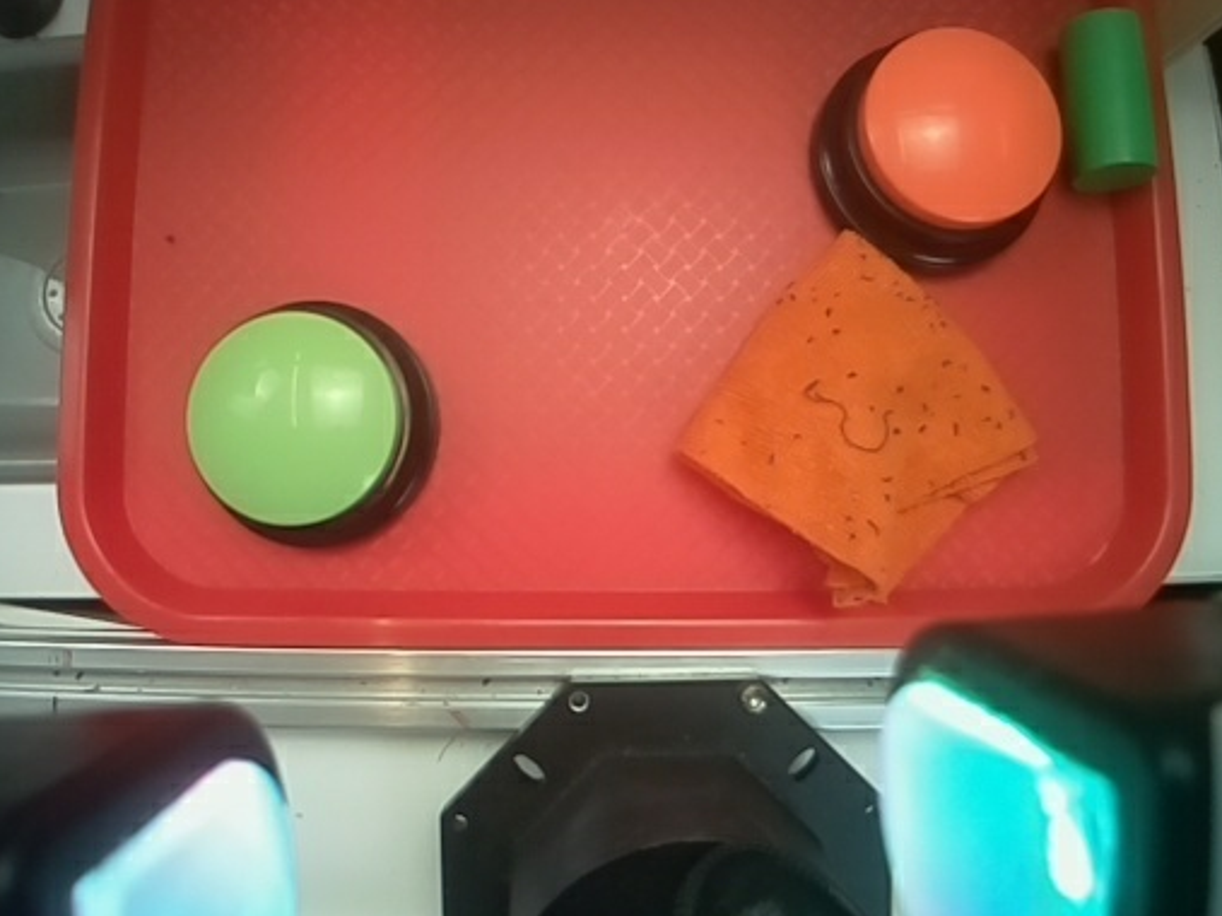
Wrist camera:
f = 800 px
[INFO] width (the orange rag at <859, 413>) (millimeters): 102
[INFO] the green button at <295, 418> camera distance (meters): 0.257
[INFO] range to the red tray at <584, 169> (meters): 0.296
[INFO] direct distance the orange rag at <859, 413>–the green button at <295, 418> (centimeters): 18.2
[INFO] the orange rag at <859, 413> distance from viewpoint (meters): 0.254
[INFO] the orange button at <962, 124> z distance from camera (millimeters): 261
